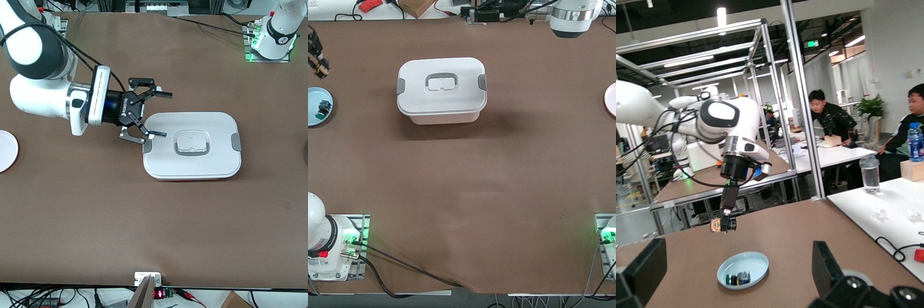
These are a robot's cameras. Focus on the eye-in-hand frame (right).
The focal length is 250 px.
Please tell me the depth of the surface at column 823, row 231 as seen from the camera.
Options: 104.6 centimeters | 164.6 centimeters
104.6 centimeters
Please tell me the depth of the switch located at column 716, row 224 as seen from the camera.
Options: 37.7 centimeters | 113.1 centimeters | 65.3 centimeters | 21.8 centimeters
65.3 centimeters
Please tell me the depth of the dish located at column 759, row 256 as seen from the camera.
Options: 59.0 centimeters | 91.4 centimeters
91.4 centimeters
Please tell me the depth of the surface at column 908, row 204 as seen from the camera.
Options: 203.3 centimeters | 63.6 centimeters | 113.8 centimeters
113.8 centimeters
